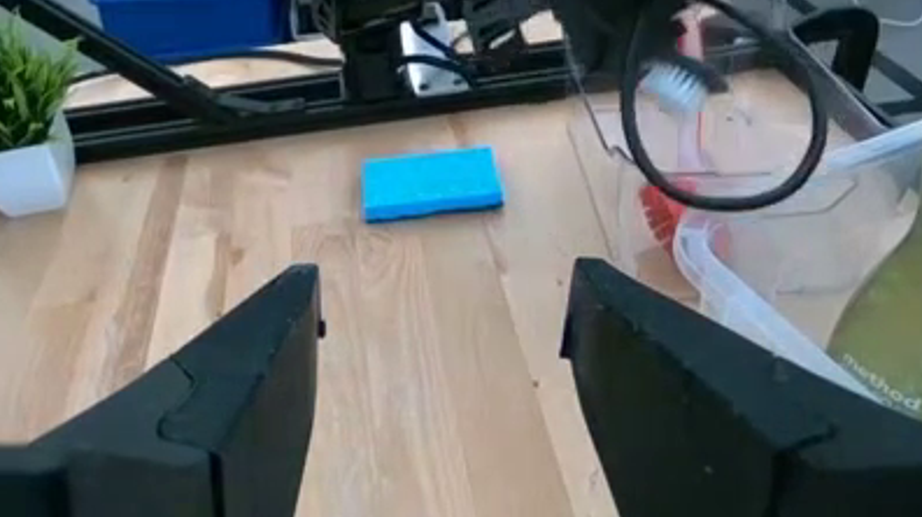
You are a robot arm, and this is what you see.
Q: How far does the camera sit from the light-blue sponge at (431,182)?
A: Depth: 57.2 cm.
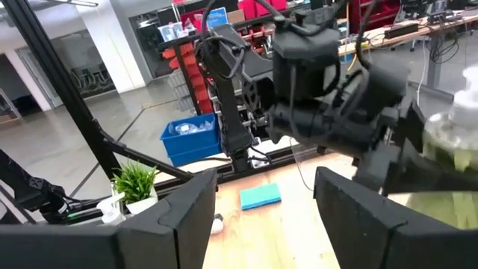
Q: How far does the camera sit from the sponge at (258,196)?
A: Depth: 63.1 cm.
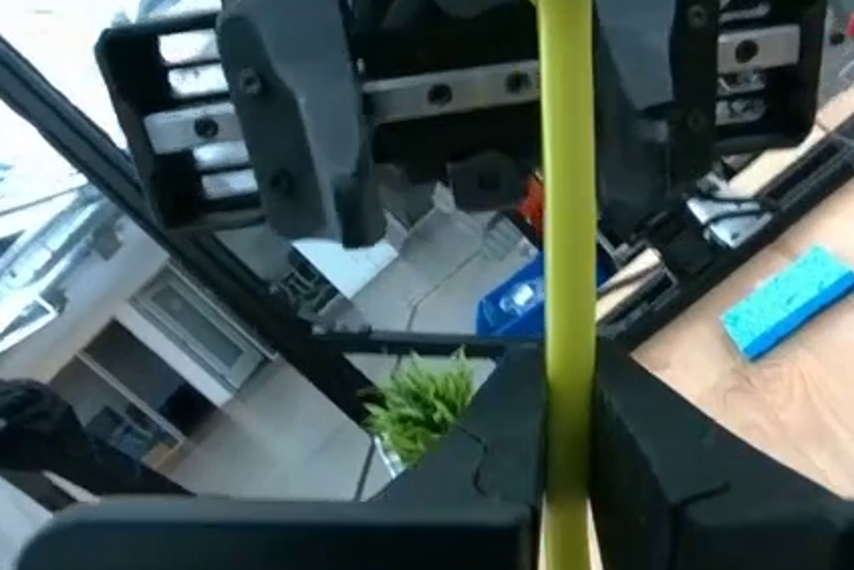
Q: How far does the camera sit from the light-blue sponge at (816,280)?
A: Depth: 51.5 cm.
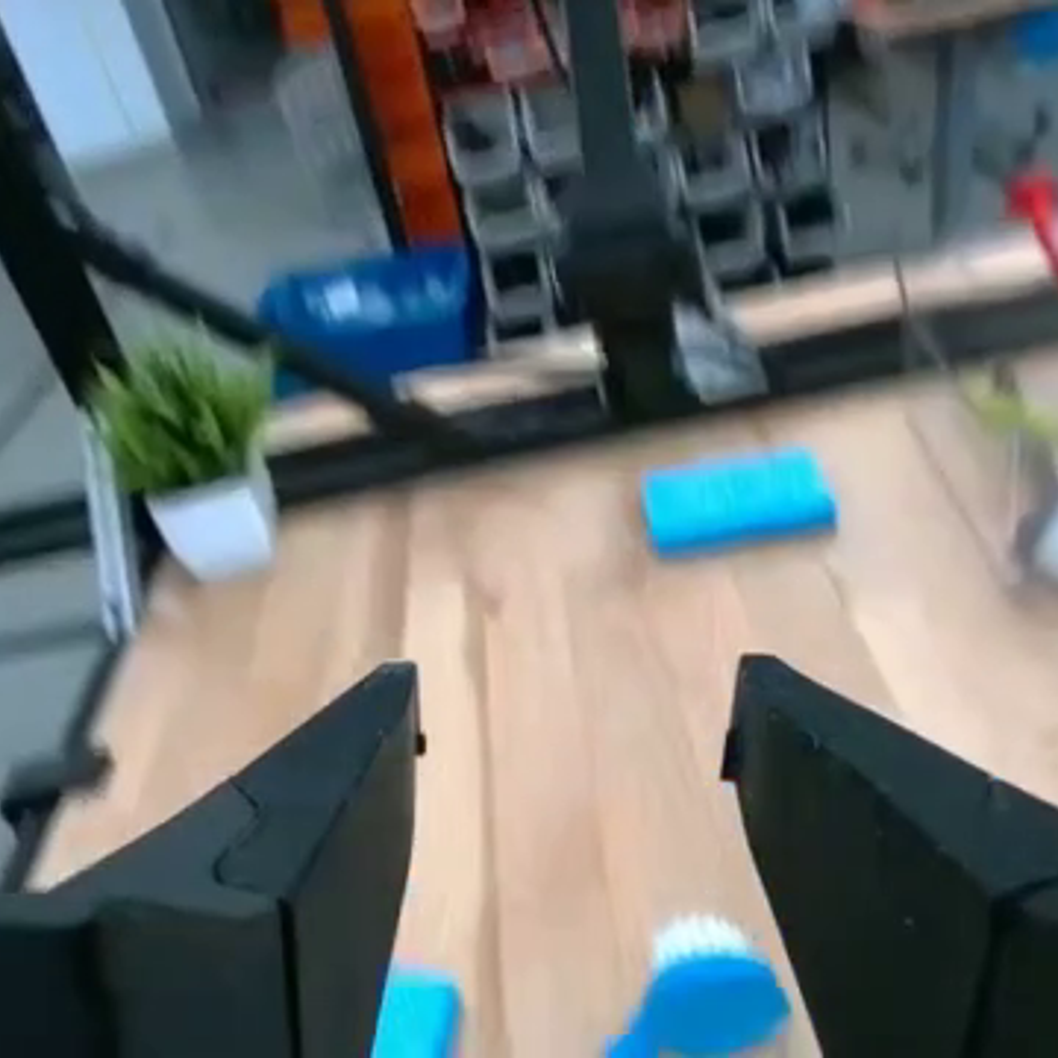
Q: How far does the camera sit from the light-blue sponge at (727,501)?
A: Depth: 55.6 cm.
